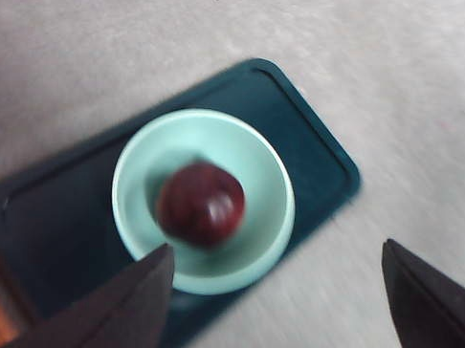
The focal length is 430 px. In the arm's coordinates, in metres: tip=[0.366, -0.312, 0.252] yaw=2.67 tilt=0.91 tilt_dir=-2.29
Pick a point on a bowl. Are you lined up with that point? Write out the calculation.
Bowl: at (265, 197)
Going straight down, the gripper lands at: (188, 339)
Gap right in the picture ≈ 0.043 m
Gap up in the picture ≈ 0.095 m
Picture right, in the arm's axes = (cos(yaw), sin(yaw)) = (cos(2.67), sin(2.67)) = (-0.891, 0.454)
Picture up, in the arm's axes = (-sin(yaw), cos(yaw)) = (-0.454, -0.891)
Move = gap right × picture right + gap up × picture up = 0.043 × (-0.891, 0.454) + 0.095 × (-0.454, -0.891) = (-0.081, -0.065) m
New position = tip + move = (0.366, -0.312) + (-0.081, -0.065) = (0.285, -0.377) m
Distance to move = √((-0.081)² + (-0.065)²) = 0.104 m
Lined up (within 0.02 m)? 0.104 ≥ 0.02, so no
